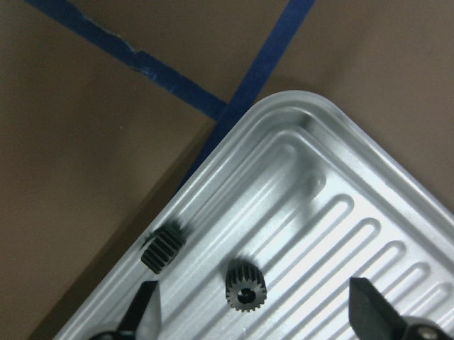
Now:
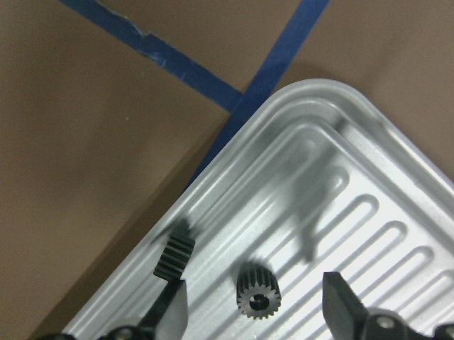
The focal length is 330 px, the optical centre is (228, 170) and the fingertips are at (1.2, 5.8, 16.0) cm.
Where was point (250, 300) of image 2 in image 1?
[238, 294]
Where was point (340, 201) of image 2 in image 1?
[319, 201]
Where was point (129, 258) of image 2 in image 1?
[124, 258]
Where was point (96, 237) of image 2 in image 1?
[92, 239]
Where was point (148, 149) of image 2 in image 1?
[141, 155]
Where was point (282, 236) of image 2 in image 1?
[267, 235]
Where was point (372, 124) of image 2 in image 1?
[344, 130]
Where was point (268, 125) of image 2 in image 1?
[251, 131]
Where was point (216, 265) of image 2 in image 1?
[206, 262]
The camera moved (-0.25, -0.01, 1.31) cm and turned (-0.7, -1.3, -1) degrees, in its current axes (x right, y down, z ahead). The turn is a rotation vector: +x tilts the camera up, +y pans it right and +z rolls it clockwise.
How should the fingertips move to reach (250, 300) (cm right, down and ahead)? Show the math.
In image 1: (238, 294)
Lens distortion: small
Corrected for the turn = (238, 294) rotated by (0.7, 1.3, 1) degrees = (243, 290)
Shift in y = 290 - 300 = -10 px
Pixels from centre = 290 - 170 = 120 px
Depth = (focal length · move down - pixels from centre · move ahead) / shift = (330 · (-0.01) - 120 · 1.31) / (-10) = (-3.3 - 157.2) / (-10) = -160.5 / (-10) = 16.1 cm
Right of the camera = (x - centre x) · depth / focal length = (250 - 228) · 16.1 / 330 = 1.1 cm
Down from the camera = (y - centre y) · depth / focal length = (300 - 170) · 16.1 / 330 = 6.3 cm
From the fingertips = (right, down, depth) - fingertips = (1.1, 6.3, 16.1) - (1.2, 5.8, 16.0) = (-0.1, 0.5, 0.1) cm
If I closed now, would that point be between the fingertips? yes
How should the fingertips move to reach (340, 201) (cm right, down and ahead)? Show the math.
In image 1: (319, 201)
Lens distortion: small
Corrected for the turn = (319, 201) rotated by (0.7, 1.3, 1) degrees = (326, 199)
Shift in x = 326 - 340 = -14 px
Pixels from centre = 326 - 228 = 98 px
Depth = (focal length · move right - pixels from centre · move ahead) / shift = (330 · (-0.25) - 98 · 1.31) / (-14) = (-82.5 - 128.38) / (-14) = -210.88 / (-14) = 15.1 cm
Right of the camera = (x - centre x) · depth / focal length = (340 - 228) · 15.1 / 330 = 5.1 cm
Down from the camera = (y - centre y) · depth / focal length = (201 - 170) · 15.1 / 330 = 1.4 cm
From the fingertips = (right, down, depth) - fingertips = (5.1, 1.4, 15.1) - (1.2, 5.8, 16.0) = (3.9, -4.4, -0.9) cm
If I closed now, would that point be between the fingertips? no
